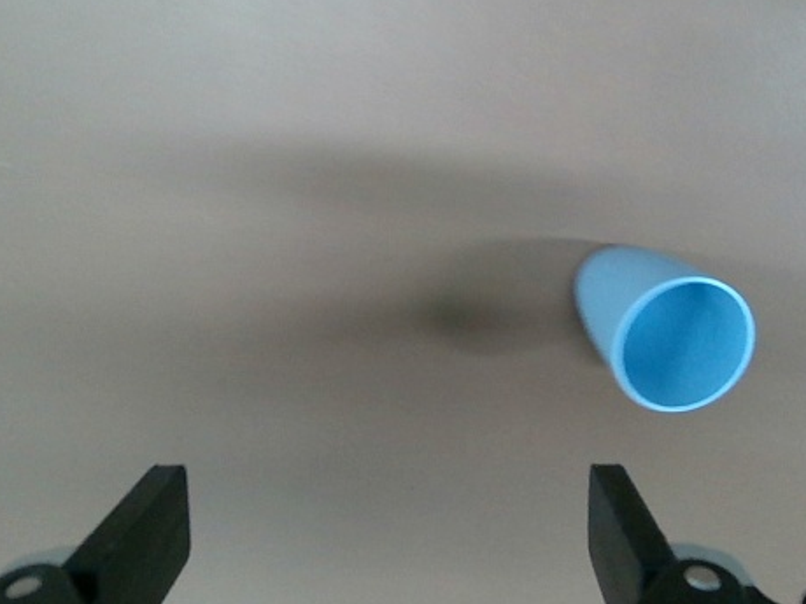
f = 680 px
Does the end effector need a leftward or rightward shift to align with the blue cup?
Right.
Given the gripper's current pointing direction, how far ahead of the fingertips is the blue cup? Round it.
Approximately 10 inches.
